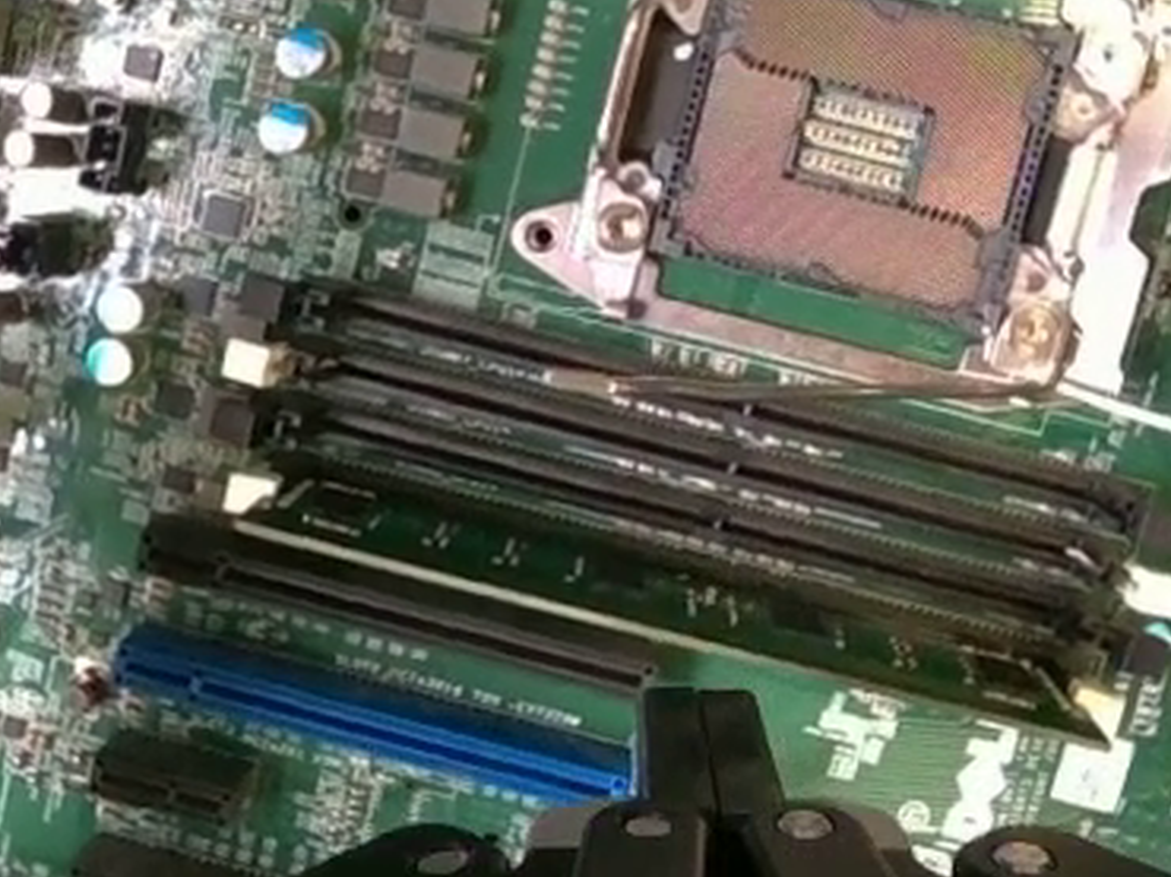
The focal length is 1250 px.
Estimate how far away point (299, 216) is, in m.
0.21
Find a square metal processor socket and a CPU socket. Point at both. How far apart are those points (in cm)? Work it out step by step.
Square metal processor socket: pixel (865, 137), depth ≈ 20.7 cm
CPU socket: pixel (941, 163), depth ≈ 20.6 cm
Difference across the image ≈ 1.3 cm
Depth difference = 20.7 - 20.6 = 0.1 cm
Total distance = √(difference across the image² + depth difference²) = √(1.3² + 0.1²) = 1.3 cm
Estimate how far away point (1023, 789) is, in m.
0.22
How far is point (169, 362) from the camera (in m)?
0.22
